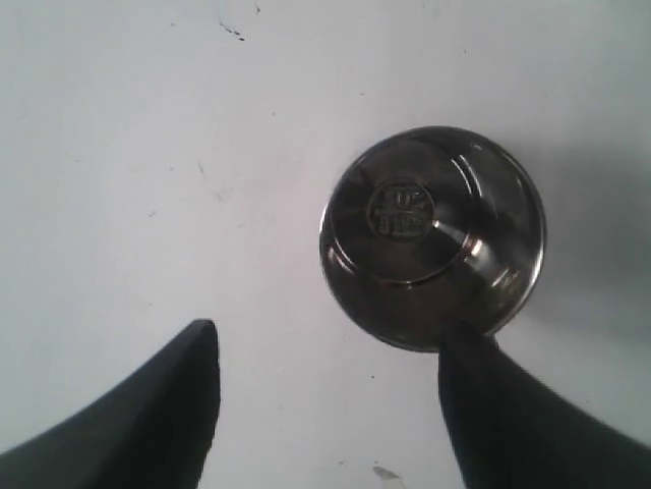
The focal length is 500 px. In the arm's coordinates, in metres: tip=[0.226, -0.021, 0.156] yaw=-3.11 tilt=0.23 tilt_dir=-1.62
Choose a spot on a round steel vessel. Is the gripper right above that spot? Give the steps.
Round steel vessel: pixel (432, 234)
Where the gripper would land: (322, 251)
Offset right in the image ≈ 0.055 m
Offset up in the image ≈ 0.009 m
Image right, in the arm's axes = (cos(yaw), sin(yaw)) = (cos(-3.11), sin(-3.11)) = (-1.000, -0.032)
Image up, in the arm's axes = (-sin(yaw), cos(yaw)) = (0.032, -1.000)
Move = offset right × image right + offset up × image up = 0.055 × (-1.000, -0.032) + 0.009 × (0.032, -1.000) = (-0.055, -0.011) m
Target = tip + move = (0.226, -0.021) + (-0.055, -0.011) = (0.171, -0.032) m
Distance to move = √((-0.055)² + (-0.011)²) = 0.056 m
Lined up (within 0.02 m)? 0.056 ≥ 0.02, so no
